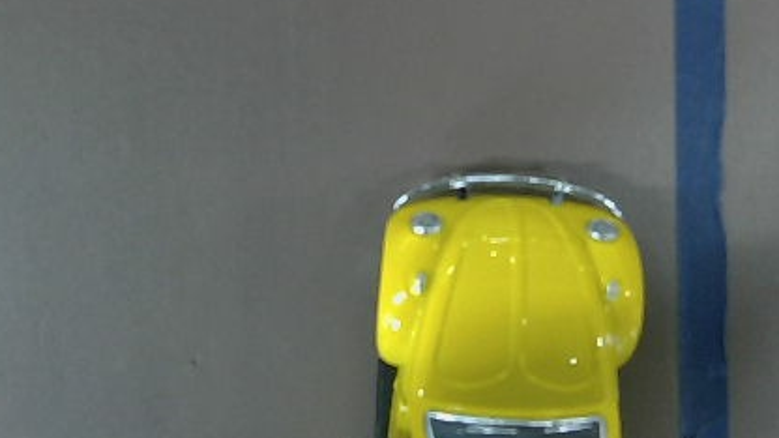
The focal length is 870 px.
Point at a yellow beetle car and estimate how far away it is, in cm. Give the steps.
Pixel: (512, 274)
Edge pixels: (390, 402), (617, 402)
Size in pixels = 617 − 390 = 227 px
Physical size ≈ 3.9 cm
Depth = focal length × physical size / size in pixels = 870 × 3.9 / 227 = 14.9 cm
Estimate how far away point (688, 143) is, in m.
0.174
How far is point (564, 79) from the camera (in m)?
0.171
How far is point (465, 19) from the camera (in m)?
0.170
